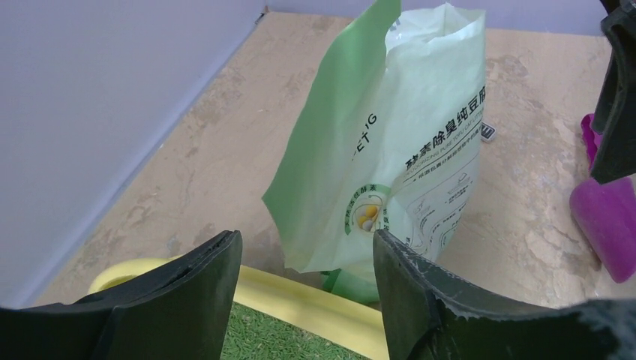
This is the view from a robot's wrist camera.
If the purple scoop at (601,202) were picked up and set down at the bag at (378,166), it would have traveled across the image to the left.
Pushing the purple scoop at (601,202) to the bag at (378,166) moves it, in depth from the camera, closer
